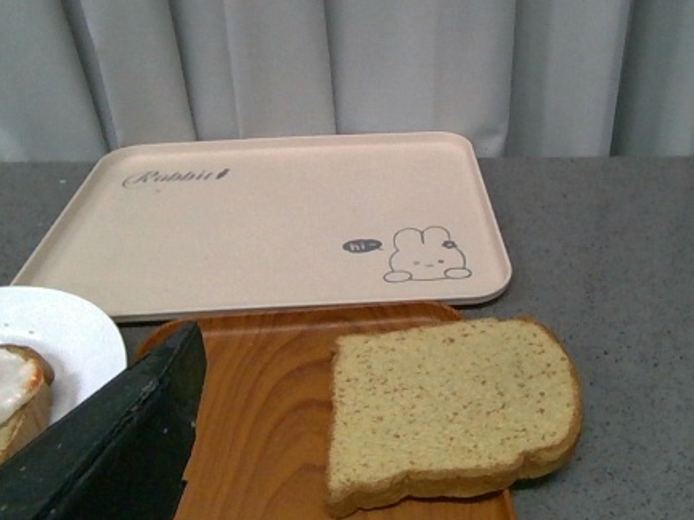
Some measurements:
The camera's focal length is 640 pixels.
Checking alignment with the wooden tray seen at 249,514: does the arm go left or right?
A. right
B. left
B. left
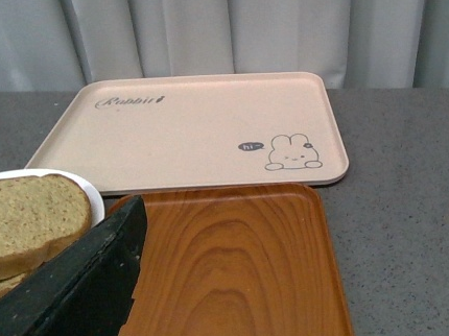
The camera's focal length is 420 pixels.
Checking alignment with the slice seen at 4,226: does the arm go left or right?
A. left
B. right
A. left
